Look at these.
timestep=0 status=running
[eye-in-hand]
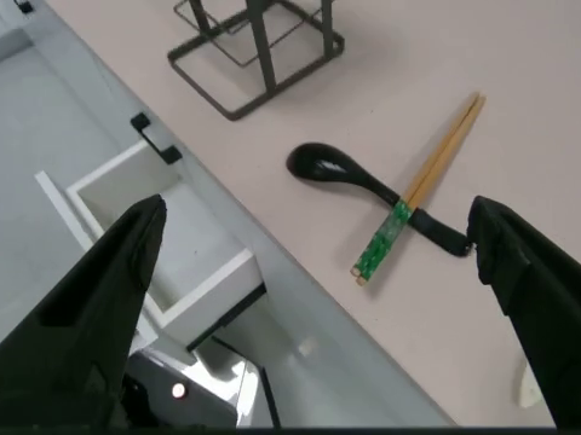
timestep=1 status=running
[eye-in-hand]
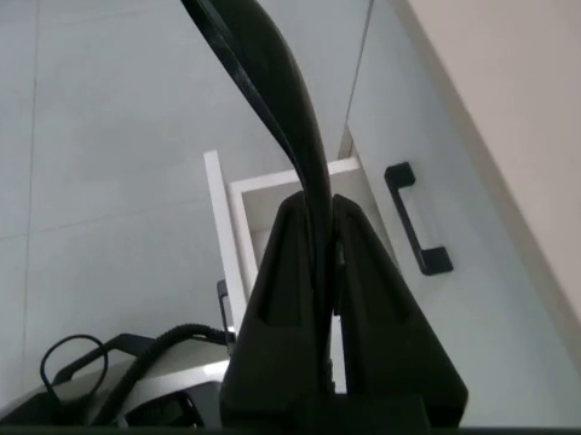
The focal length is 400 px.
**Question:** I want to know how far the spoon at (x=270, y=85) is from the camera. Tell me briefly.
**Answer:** Depth: 97 mm.

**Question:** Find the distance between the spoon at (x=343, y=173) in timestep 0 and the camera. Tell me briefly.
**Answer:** Close to 325 mm.

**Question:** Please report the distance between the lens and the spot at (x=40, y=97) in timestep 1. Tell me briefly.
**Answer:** About 1234 mm from the camera.

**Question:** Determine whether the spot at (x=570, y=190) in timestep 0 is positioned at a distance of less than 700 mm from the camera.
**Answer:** Yes.

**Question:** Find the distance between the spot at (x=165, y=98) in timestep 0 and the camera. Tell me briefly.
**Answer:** About 408 mm.

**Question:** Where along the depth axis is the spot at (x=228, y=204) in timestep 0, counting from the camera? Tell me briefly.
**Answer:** That's 473 mm.

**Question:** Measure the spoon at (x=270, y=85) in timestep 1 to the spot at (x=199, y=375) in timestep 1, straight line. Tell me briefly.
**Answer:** 672 mm

